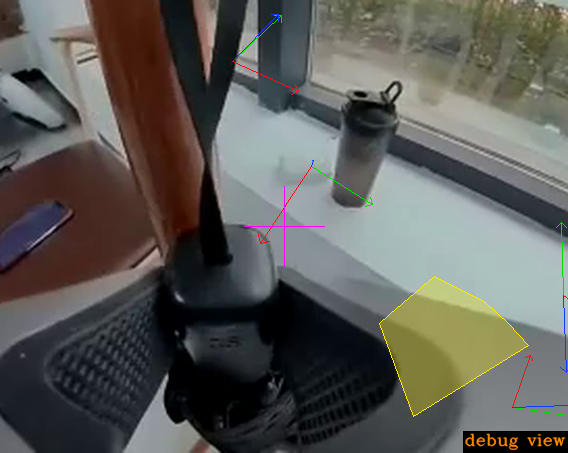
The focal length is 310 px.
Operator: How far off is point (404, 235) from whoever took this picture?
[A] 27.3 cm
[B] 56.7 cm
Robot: B
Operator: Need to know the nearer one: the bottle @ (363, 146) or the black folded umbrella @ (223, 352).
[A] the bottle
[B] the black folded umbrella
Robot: B
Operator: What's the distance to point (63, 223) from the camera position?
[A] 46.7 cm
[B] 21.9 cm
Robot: A
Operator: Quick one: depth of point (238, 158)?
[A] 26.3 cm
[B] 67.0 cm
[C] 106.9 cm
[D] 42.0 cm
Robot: B
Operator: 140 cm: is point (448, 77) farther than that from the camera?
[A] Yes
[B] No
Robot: B
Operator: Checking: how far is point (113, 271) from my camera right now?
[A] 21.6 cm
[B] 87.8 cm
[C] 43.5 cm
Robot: C
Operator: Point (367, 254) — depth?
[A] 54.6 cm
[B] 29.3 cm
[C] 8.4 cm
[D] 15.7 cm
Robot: A
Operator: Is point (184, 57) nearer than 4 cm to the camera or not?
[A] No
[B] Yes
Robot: A
